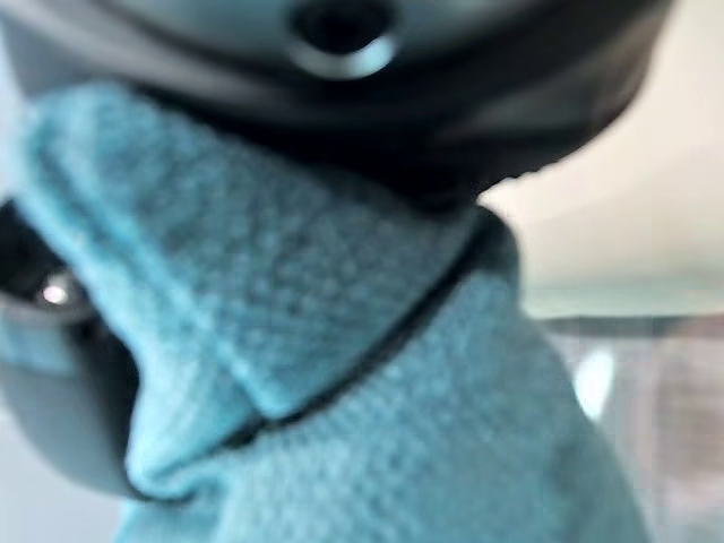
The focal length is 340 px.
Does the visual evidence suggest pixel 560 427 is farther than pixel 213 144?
Yes

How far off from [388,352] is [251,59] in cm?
4.9

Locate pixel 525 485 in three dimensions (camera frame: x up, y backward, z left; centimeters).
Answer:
(-3.9, -6.6, -3.2)

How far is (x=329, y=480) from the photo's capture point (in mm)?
58

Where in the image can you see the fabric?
(341, 375)

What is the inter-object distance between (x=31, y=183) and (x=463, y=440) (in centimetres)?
7.9

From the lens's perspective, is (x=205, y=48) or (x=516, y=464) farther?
(x=516, y=464)

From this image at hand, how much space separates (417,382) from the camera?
0.062 meters

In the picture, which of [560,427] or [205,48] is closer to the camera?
[205,48]

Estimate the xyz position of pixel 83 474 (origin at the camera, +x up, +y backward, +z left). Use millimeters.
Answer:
(-44, -78, 64)

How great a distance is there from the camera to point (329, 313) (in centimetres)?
5.7

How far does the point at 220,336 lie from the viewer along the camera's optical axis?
0.052m

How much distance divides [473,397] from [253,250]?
0.157ft

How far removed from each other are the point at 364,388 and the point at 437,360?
0.014 meters

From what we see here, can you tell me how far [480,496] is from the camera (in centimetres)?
6.2

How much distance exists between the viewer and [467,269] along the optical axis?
0.222 ft

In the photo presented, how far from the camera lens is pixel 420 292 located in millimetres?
62

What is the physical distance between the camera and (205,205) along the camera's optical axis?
0.050 meters
